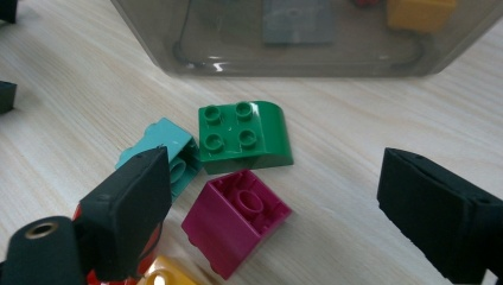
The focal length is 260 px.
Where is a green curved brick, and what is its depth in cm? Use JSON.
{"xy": [243, 134], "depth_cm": 12.8}
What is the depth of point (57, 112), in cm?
16.7
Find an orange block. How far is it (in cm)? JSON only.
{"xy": [421, 16], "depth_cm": 12.1}
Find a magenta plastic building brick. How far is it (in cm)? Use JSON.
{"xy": [237, 211], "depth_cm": 10.2}
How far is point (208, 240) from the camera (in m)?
0.109
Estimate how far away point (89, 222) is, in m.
0.060
